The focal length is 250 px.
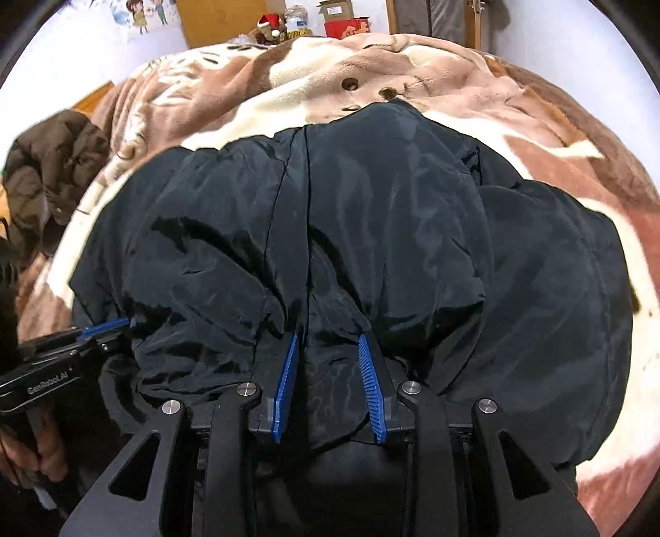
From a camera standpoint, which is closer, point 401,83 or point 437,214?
point 437,214

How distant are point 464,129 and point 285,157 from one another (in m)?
0.268

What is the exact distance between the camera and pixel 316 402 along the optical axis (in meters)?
0.102

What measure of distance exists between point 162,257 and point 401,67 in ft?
1.633

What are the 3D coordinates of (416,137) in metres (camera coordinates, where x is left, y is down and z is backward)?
(-0.048, -0.077, -0.118)

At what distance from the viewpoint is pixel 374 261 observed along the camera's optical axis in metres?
0.114

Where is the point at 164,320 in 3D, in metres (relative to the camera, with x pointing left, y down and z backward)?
(0.101, 0.027, -0.132)

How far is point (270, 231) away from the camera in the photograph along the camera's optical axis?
0.128 metres

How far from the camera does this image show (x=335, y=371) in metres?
0.110

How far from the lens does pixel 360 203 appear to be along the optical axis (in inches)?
4.79

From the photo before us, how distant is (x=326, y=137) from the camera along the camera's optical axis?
5.66 inches

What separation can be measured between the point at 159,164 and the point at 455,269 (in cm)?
25.1

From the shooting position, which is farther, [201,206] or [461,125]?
[461,125]

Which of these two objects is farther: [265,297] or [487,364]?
[265,297]

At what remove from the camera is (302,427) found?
94 mm

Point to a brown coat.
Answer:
[54,165]

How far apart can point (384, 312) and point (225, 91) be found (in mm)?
526

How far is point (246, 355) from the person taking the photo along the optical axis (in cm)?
11.9

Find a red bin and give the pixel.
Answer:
(344, 27)
